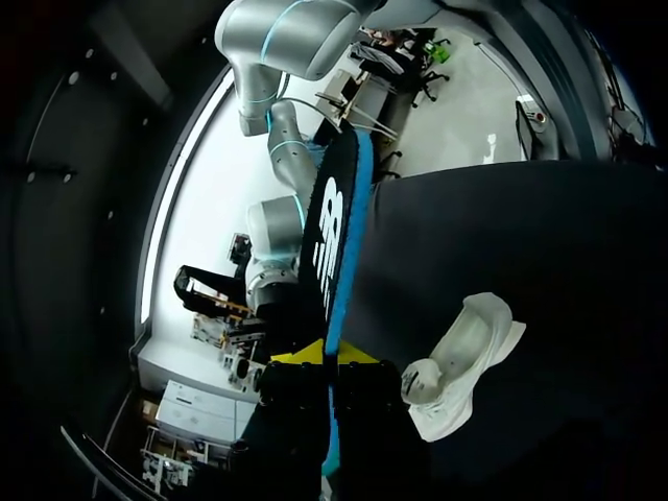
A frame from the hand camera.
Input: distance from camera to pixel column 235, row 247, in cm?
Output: approximately 259.2 centimeters
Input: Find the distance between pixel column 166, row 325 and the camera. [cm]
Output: approximately 274.9 centimeters
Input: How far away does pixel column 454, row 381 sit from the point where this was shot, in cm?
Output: approximately 21.2 centimeters
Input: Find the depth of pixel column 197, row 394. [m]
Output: approximately 2.326 meters
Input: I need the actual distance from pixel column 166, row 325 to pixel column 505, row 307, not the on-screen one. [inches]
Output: approximately 158.9 inches
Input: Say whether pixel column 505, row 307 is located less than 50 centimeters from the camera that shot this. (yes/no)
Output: yes
